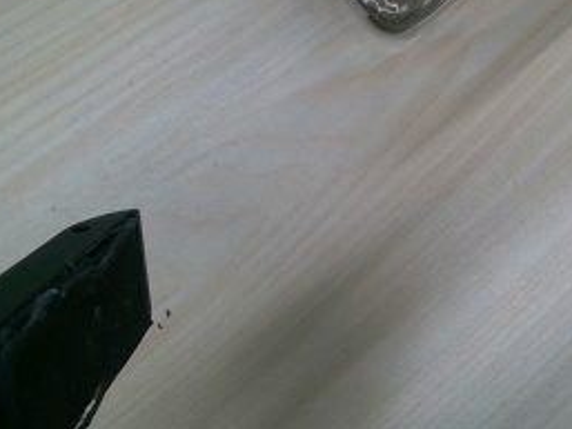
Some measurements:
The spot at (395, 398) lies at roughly 144 mm from the camera.
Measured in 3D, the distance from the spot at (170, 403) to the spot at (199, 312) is 27 mm.
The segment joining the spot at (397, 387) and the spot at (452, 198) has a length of 62 mm.
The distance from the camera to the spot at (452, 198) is 153 mm.
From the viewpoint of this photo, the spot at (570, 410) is 140 mm away.
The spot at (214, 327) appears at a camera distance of 150 mm.
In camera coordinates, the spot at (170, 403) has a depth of 147 mm.
